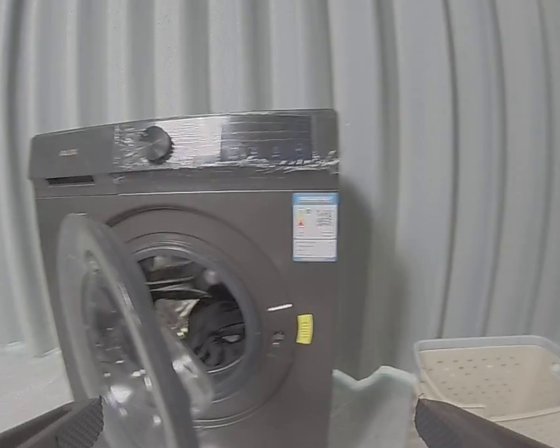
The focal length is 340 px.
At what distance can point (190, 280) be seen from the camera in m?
0.878

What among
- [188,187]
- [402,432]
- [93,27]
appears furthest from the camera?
[93,27]

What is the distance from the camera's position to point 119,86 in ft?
3.388

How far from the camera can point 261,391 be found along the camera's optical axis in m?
0.599

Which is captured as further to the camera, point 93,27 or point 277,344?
point 93,27

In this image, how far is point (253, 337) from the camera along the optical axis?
1.904 ft

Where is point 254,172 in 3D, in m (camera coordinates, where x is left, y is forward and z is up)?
(0.040, 0.525, 0.080)

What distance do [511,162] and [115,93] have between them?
4.493 feet

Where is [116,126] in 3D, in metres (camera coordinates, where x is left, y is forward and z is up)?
(0.284, 0.542, 0.173)

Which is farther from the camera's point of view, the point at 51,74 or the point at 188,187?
the point at 51,74

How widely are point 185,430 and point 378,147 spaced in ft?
3.084

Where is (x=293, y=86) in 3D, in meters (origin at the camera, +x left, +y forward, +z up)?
(-0.044, 0.992, 0.419)

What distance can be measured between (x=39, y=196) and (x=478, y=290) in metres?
1.312

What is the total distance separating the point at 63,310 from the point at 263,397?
1.400 ft

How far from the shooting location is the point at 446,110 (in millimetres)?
997

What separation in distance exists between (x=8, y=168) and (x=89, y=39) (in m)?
0.591

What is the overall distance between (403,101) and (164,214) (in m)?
0.853

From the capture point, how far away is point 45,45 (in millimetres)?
1013

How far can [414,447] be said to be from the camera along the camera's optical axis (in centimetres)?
66.9

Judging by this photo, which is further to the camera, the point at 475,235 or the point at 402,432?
the point at 475,235

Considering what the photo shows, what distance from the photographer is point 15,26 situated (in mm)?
1011

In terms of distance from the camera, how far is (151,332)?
0.298 meters

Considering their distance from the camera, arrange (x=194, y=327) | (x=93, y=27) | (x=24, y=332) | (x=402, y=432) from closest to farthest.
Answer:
(x=194, y=327) < (x=402, y=432) < (x=93, y=27) < (x=24, y=332)
